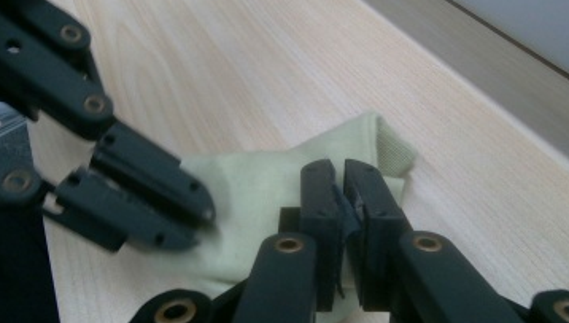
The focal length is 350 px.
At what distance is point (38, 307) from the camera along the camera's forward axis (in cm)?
23.7

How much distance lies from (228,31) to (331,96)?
81 millimetres

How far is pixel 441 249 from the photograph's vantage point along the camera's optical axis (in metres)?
0.07

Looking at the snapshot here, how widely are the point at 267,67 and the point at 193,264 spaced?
109 millimetres

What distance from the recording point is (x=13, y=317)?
23.3cm

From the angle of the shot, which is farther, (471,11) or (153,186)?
(471,11)

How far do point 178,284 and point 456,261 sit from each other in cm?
9.7

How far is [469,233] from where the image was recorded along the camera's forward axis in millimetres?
121

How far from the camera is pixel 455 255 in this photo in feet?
0.21

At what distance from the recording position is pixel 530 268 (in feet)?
0.36

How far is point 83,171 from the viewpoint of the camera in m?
0.10

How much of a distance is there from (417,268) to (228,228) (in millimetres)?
68

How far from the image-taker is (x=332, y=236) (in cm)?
7.1

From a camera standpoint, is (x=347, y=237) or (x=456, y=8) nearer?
(x=347, y=237)

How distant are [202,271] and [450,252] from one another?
7.8 cm

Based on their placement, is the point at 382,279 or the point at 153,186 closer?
the point at 382,279

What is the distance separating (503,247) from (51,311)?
26.9 centimetres

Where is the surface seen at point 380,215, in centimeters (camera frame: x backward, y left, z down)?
(-7.2, -2.0, 1.1)

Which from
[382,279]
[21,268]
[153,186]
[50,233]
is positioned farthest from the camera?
[21,268]

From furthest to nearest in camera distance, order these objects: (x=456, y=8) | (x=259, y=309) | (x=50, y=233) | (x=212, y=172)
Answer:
1. (x=456, y=8)
2. (x=50, y=233)
3. (x=212, y=172)
4. (x=259, y=309)

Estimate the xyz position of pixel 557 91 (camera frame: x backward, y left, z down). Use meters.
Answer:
(-0.142, -0.118, -0.030)

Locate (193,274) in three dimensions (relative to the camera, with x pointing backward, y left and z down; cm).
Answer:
(-11.7, 3.0, 3.8)

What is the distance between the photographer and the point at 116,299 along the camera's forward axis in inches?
5.29
